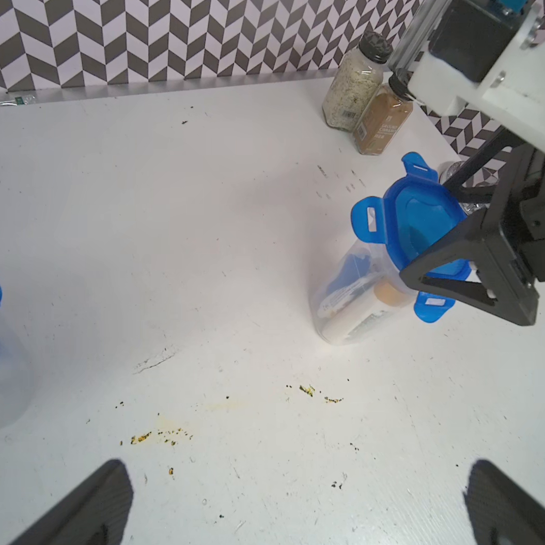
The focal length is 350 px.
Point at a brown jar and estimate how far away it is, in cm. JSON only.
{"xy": [388, 109], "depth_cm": 47.4}
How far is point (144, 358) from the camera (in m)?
0.291
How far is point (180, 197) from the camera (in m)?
0.378
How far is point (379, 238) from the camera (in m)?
0.254
